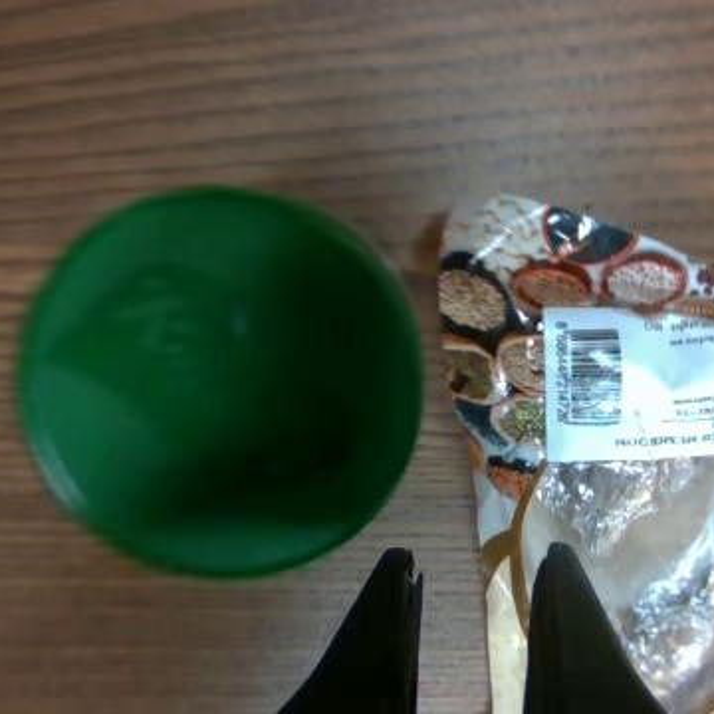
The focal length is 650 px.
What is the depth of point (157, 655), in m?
0.20
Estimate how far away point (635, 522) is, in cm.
16.6
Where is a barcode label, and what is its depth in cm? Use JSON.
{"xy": [592, 344], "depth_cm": 14.7}
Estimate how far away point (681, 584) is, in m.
0.18
